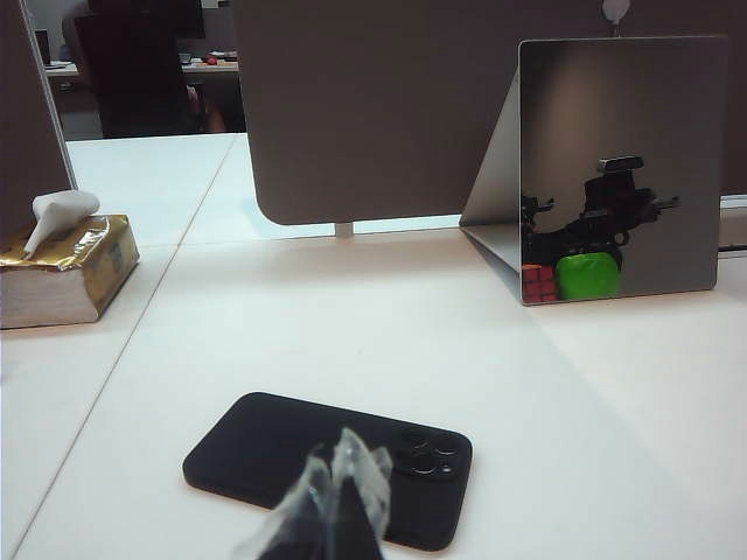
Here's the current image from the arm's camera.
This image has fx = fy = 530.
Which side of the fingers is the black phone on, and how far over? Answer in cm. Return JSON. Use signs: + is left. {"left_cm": 7.1}
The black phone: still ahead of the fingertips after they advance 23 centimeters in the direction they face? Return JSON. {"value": false}
